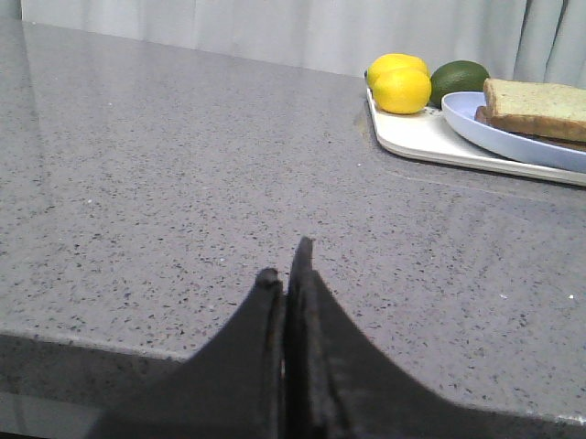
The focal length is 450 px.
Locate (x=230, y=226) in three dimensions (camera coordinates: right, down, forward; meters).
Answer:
(-0.040, 0.017, 0.282)

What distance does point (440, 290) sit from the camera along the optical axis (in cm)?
25.3

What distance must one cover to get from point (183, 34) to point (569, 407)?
73.0cm

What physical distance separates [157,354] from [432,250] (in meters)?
0.183

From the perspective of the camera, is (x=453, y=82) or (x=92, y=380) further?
(x=453, y=82)

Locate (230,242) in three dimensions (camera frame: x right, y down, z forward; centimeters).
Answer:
(-3.8, 2.6, 26.5)

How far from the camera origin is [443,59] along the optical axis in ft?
2.442

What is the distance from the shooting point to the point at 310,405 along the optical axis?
0.230 ft

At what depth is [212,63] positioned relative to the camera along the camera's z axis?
69.3 centimetres

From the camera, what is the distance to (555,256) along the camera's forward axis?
307mm

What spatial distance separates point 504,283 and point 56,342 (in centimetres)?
23.7

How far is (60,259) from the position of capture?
231 millimetres

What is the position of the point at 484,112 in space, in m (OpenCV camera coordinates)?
(0.214, -0.098, 0.505)

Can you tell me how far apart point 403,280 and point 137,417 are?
0.217 m

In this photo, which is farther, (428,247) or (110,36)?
(110,36)

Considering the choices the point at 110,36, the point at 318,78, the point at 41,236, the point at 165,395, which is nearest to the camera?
the point at 165,395

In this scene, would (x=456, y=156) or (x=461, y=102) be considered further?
(x=461, y=102)

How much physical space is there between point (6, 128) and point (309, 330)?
0.375 metres

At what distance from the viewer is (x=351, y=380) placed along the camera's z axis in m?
0.069

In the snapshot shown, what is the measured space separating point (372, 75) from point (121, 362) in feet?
1.659

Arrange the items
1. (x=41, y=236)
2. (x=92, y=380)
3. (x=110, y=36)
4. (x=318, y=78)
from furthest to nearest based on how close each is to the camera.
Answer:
1. (x=110, y=36)
2. (x=318, y=78)
3. (x=41, y=236)
4. (x=92, y=380)

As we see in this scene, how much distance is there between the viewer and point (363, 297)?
23.8cm

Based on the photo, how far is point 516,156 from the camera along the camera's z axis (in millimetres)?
435
